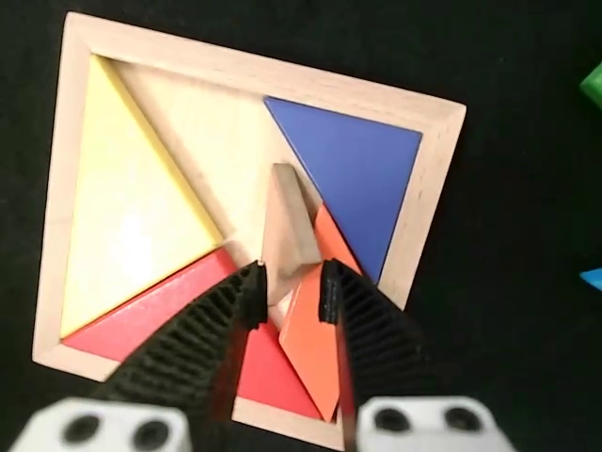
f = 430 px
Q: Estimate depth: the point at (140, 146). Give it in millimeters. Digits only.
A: 141
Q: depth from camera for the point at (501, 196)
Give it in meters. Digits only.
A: 0.134
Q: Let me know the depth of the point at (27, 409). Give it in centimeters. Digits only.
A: 17.2
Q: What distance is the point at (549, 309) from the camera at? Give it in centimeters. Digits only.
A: 13.9
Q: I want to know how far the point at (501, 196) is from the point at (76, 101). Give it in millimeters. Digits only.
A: 140
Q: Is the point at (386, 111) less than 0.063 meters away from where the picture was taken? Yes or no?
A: No
